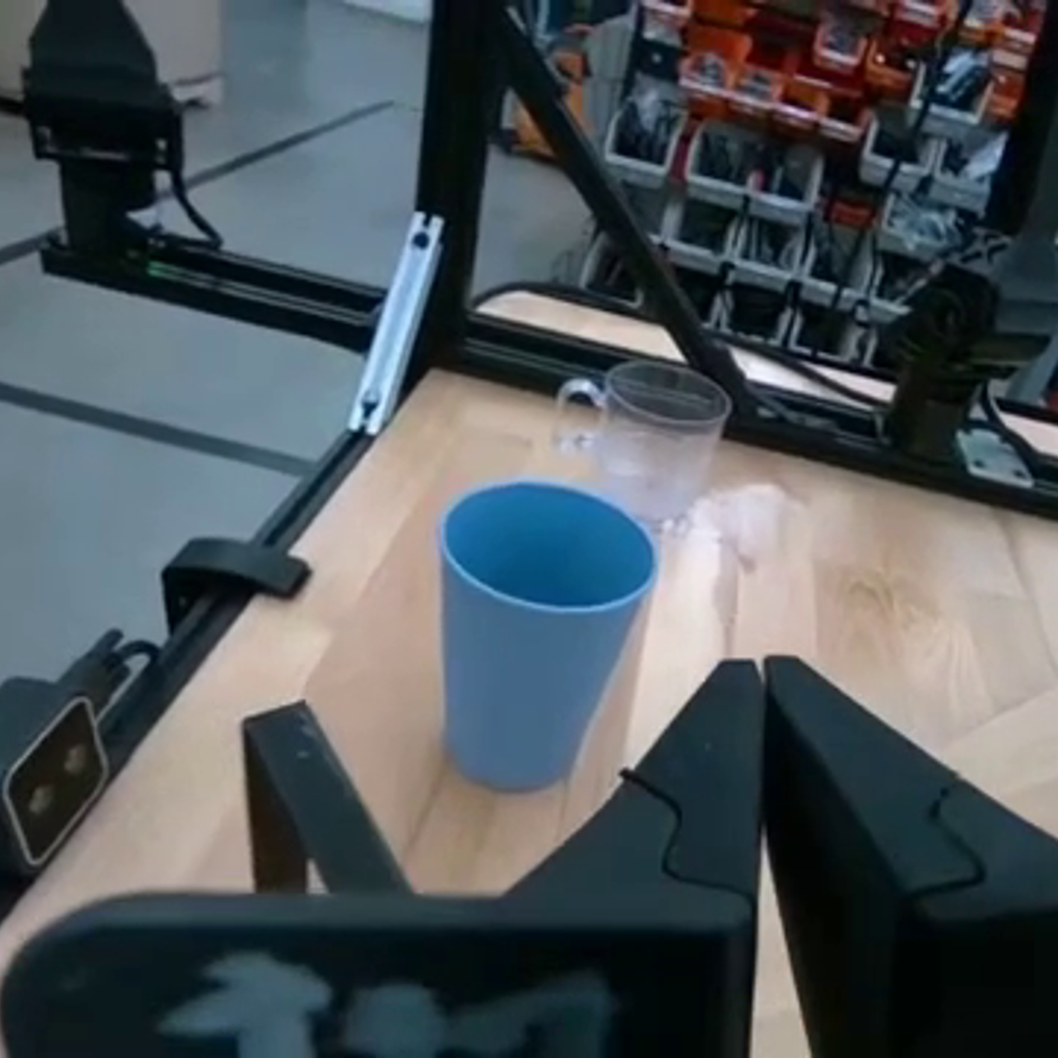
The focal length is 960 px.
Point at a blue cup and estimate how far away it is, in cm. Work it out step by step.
Pixel: (551, 556)
Edges: (549, 483), (549, 786)
Size in the image = 786 − 483 = 303 px
Actual size ≈ 12.2 cm
Distance from the camera = focal length × actual size / size in the image = 960 × 12.2 / 303 = 38.7 cm
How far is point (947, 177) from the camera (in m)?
2.092
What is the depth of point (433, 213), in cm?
61.1
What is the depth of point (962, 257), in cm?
63.3
